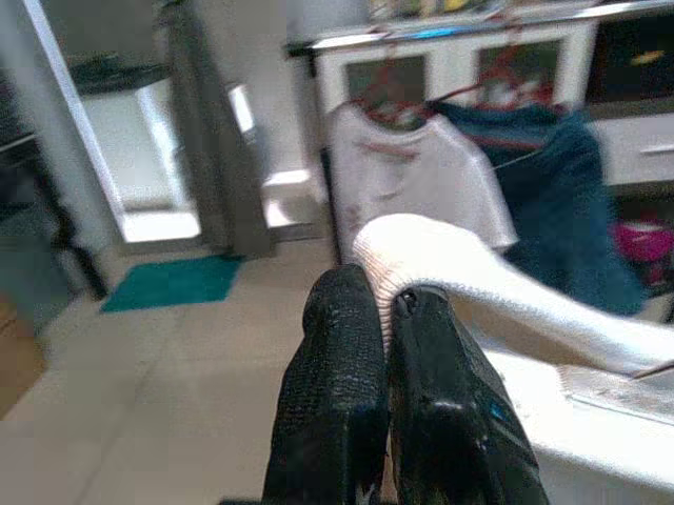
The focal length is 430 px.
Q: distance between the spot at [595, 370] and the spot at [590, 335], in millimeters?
10 millimeters.
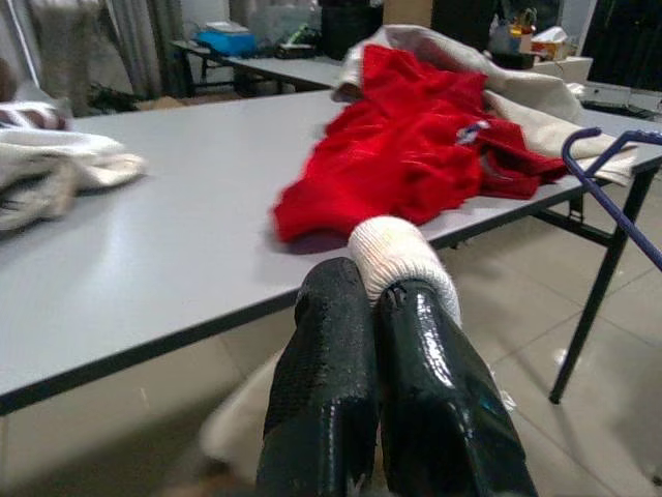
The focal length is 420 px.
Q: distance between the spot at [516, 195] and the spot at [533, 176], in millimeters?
31 millimeters.
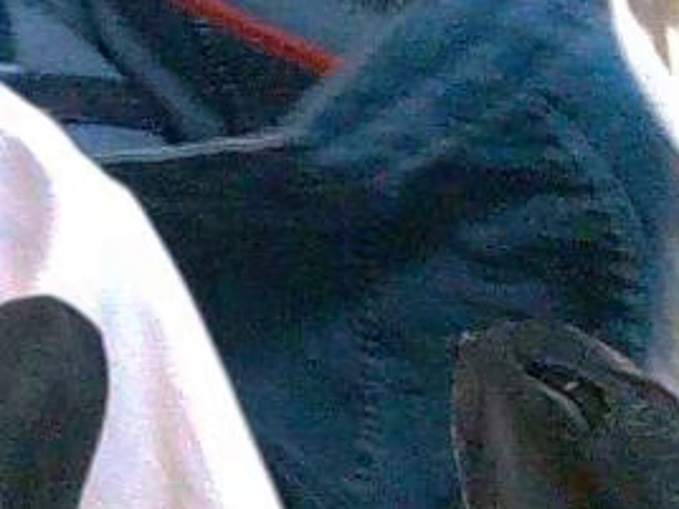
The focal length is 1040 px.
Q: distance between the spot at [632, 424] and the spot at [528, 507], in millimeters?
12 millimeters.
